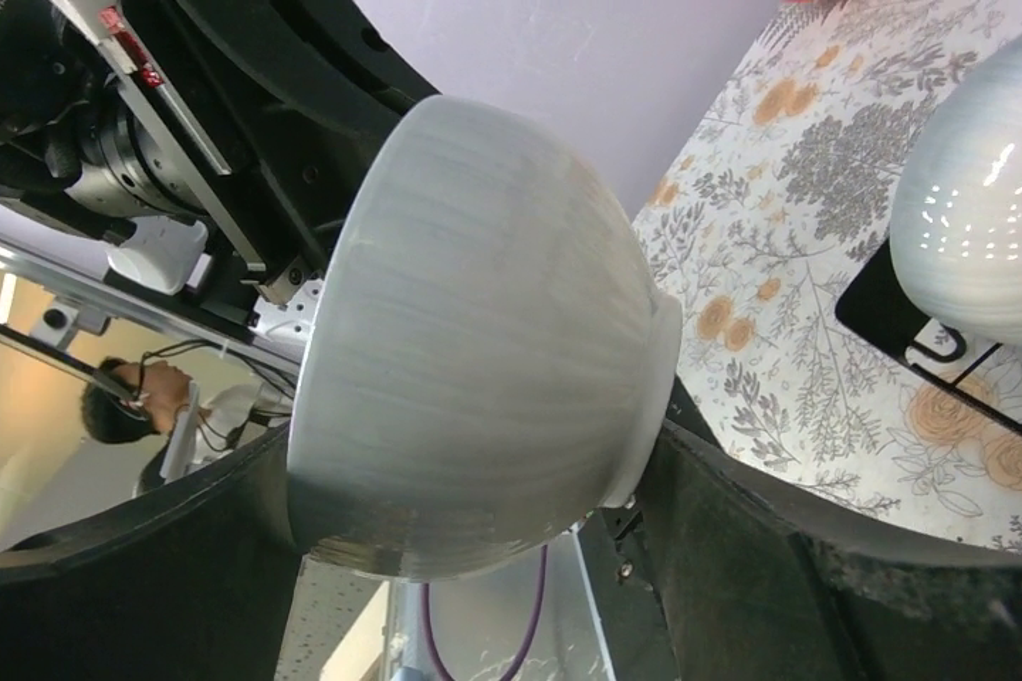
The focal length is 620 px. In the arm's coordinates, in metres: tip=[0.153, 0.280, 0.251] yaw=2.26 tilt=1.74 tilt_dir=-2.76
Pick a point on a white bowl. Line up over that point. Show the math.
White bowl: at (487, 369)
Spot straight below the gripper: right of the image
Gap right in the image ≈ 0.032 m, after correcting for the viewing angle (in raw pixels, the point is left of the landing spot)
Gap up in the image ≈ -0.033 m
Image right, in the arm's axes = (cos(yaw), sin(yaw)) = (cos(2.26), sin(2.26)) = (-0.636, 0.772)
Image up, in the arm's axes = (-sin(yaw), cos(yaw)) = (-0.772, -0.636)
Move = gap right · image right + gap up · image up = 0.032 · (-0.636, 0.772) + (-0.033) · (-0.772, -0.636) = (0.005, 0.046) m
Target = tip + move = (0.153, 0.280) + (0.005, 0.046) = (0.158, 0.326) m
Distance to move = √(0.005² + 0.046²) = 0.046 m
Lined up to begin with (within 0.02 m)? 0.046 ≥ 0.02, so no
